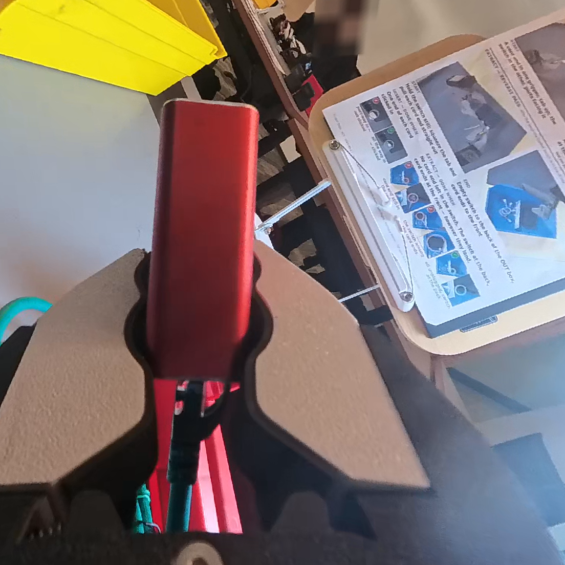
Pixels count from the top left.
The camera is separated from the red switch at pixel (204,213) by 0.089m.
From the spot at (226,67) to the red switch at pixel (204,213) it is 3.213m.
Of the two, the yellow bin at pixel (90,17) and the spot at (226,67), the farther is the spot at (226,67).
